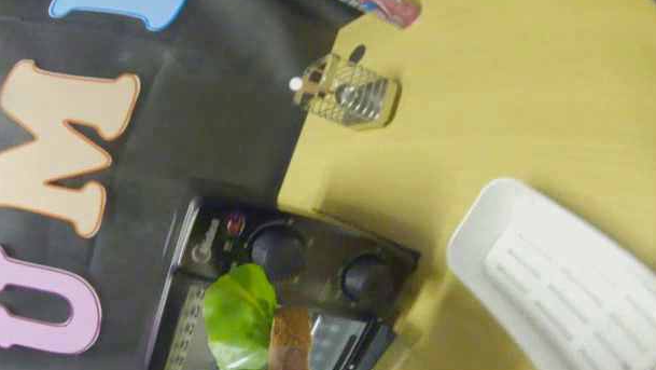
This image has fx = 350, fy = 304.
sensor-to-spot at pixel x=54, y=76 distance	0.505 m
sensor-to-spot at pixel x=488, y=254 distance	0.244 m
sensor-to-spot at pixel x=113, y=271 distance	0.591 m
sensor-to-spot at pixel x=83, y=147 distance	0.543 m
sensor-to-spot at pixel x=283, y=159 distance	0.708 m
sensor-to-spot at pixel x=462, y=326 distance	0.237 m
